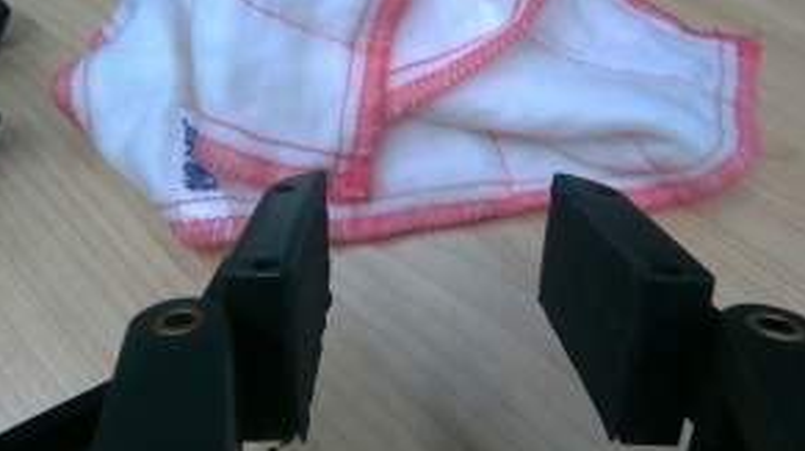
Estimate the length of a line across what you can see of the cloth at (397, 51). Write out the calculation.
True size ≈ 21.6 cm
Edge pixels: (80, 58), (752, 44)
Size in pixels = √((752 - 80)² + (58 - 44)²) = 672 px
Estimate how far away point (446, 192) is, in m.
0.172
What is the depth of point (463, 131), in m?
0.180
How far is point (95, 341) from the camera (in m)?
0.151
